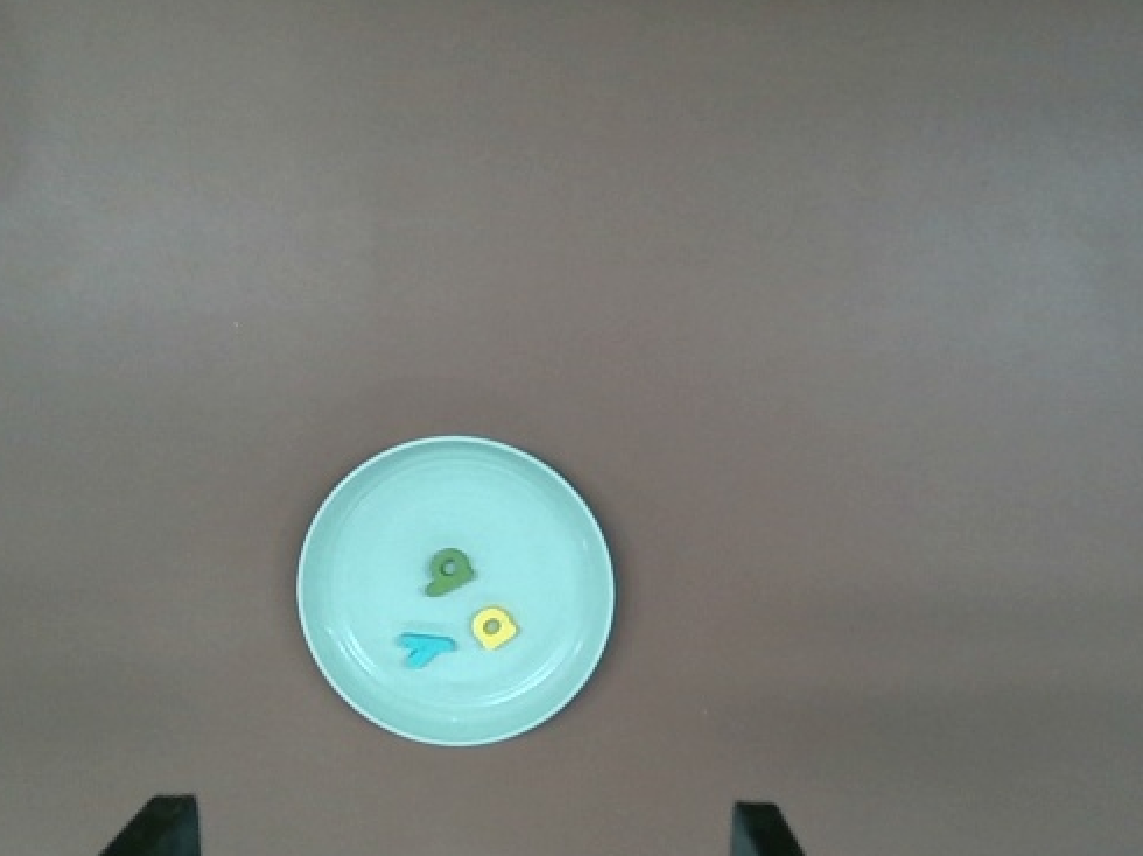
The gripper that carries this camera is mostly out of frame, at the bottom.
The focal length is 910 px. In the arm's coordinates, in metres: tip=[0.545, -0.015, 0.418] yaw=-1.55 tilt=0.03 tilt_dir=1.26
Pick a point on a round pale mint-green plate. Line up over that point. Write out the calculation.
Round pale mint-green plate: pixel (484, 500)
Spot straight below the gripper: (530, 518)
Offset right in the image ≈ -0.030 m
Offset up in the image ≈ 0.012 m
Image right, in the arm's axes = (cos(yaw), sin(yaw)) = (cos(-1.55), sin(-1.55)) = (0.021, -1.000)
Image up, in the arm's axes = (-sin(yaw), cos(yaw)) = (1.000, 0.021)
Move = offset right × image right + offset up × image up = -0.030 × (0.021, -1.000) + 0.012 × (1.000, 0.021) = (0.011, 0.030) m
Target = tip + move = (0.545, -0.015) + (0.011, 0.030) = (0.556, 0.015) m
Length of the move = √(0.011² + 0.030²) = 0.032 m
Lined up before the move (within 0.02 m)? 0.032 ≥ 0.02, so no
